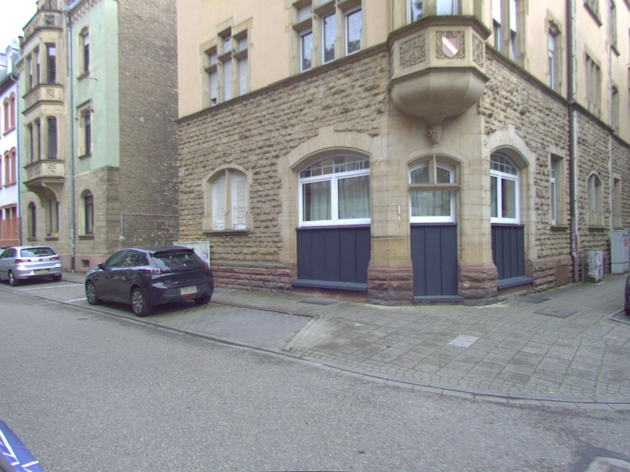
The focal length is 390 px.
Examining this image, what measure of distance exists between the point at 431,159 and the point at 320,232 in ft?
9.97

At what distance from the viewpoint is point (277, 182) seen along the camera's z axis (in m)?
10.2

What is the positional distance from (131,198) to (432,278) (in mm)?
14224

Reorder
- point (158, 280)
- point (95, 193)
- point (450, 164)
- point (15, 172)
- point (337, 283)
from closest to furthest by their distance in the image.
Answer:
point (158, 280) < point (450, 164) < point (337, 283) < point (95, 193) < point (15, 172)

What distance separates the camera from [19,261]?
14308 millimetres

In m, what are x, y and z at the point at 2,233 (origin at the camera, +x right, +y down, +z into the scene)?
(-22.30, -0.14, 27.74)

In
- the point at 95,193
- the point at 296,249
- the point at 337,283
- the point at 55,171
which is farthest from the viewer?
the point at 55,171

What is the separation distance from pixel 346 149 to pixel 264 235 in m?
3.25

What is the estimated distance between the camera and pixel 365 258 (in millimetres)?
8721

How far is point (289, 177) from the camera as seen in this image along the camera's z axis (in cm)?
996

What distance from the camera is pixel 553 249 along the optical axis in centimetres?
1100

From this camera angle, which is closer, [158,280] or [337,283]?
[158,280]

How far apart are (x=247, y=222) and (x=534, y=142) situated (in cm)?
781

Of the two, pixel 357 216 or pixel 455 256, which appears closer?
pixel 455 256

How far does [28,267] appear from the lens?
14.4m

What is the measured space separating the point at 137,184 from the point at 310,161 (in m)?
11.2

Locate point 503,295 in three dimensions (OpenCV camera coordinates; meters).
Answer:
(4.12, 1.27, 8.65)

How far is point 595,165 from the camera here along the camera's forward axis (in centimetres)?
1372

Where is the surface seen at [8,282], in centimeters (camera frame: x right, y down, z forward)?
(-1145, 168, 1454)

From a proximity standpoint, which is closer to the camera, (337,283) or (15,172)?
(337,283)

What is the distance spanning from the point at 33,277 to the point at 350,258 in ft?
41.2

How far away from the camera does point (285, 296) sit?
32.1 ft

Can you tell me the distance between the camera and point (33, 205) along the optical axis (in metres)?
23.3
